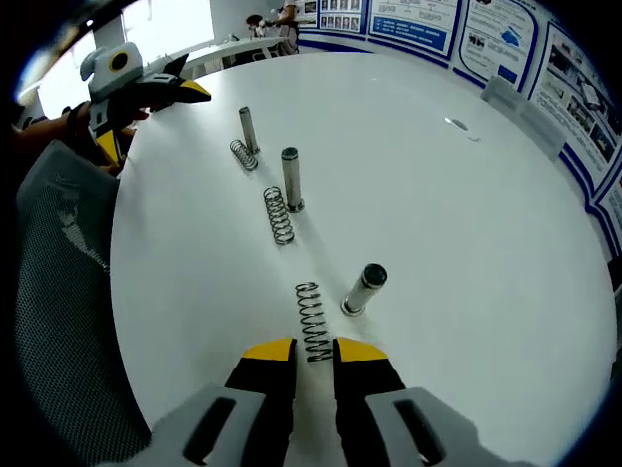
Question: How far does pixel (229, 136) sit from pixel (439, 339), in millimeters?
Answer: 320

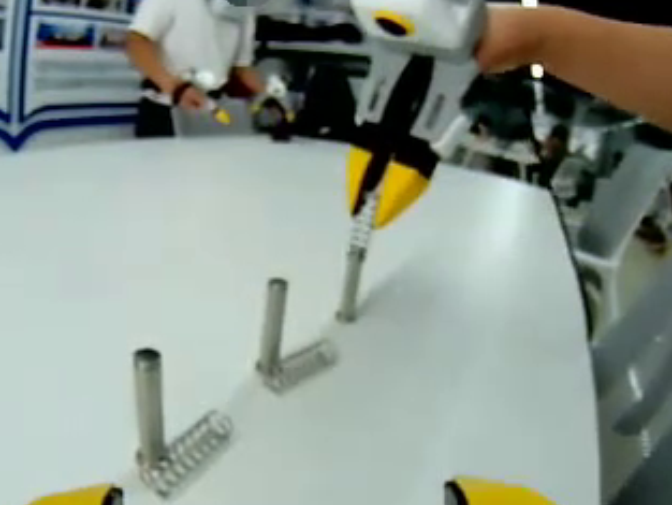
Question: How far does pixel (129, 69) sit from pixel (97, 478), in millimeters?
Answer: 2667

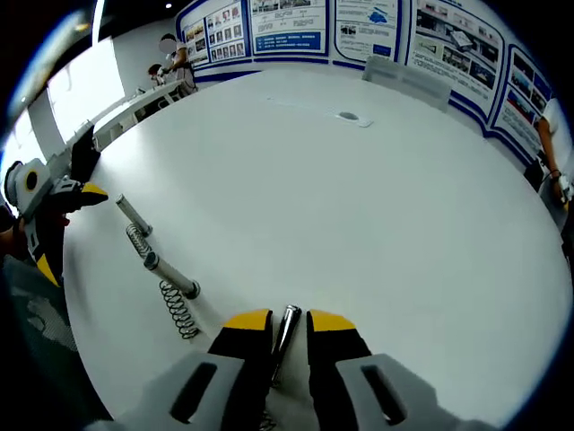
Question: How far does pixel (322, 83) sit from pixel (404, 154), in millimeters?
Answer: 495

